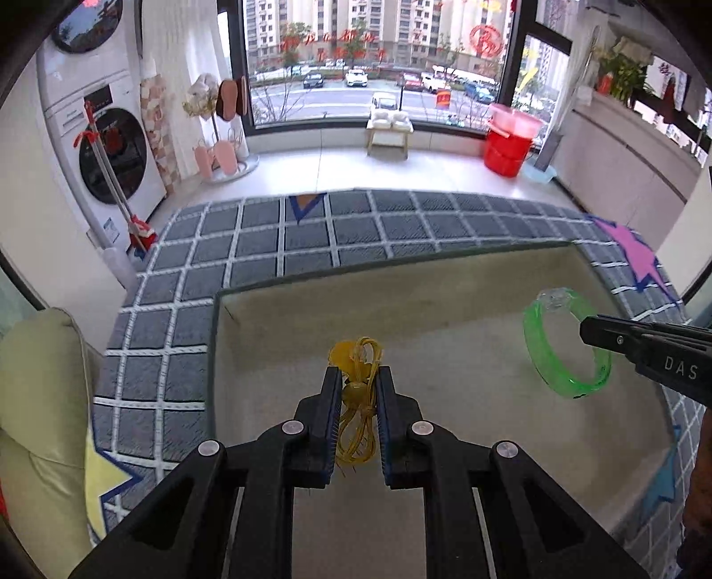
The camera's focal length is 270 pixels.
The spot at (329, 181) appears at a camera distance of 131.9 cm.
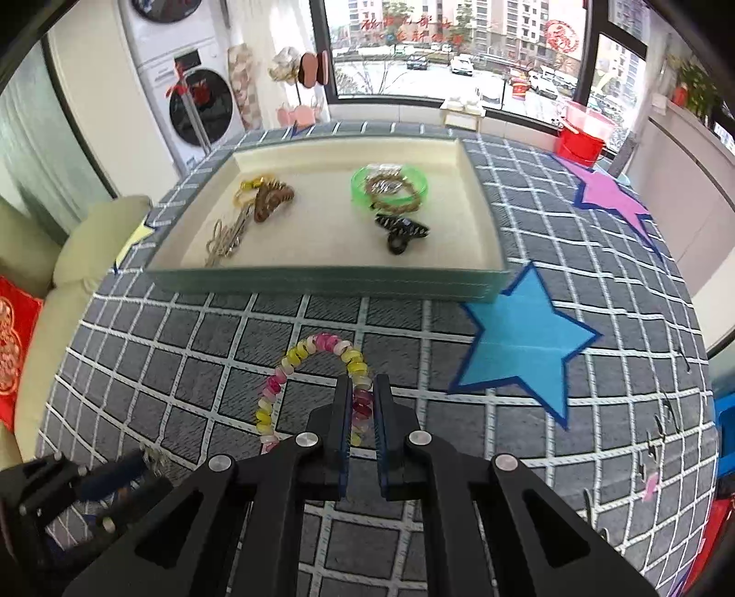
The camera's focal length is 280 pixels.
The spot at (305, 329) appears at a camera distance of 18.9 cm.
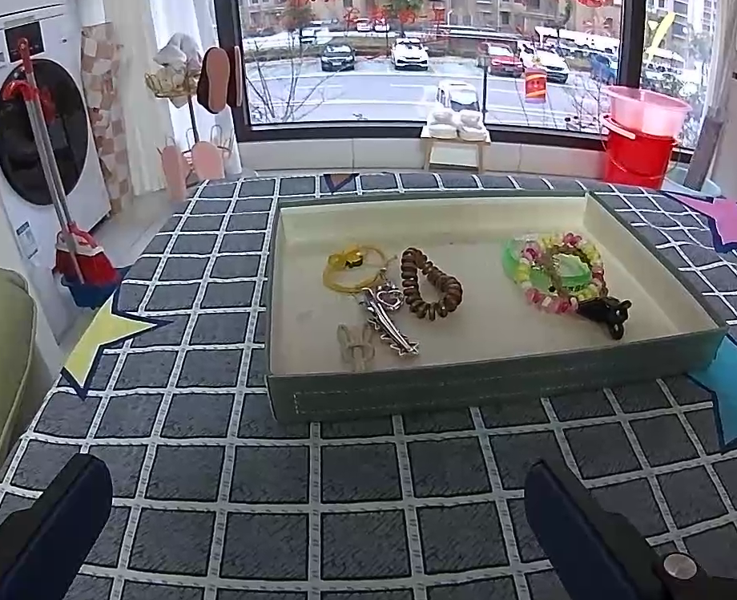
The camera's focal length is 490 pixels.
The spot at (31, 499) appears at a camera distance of 19.9 cm.
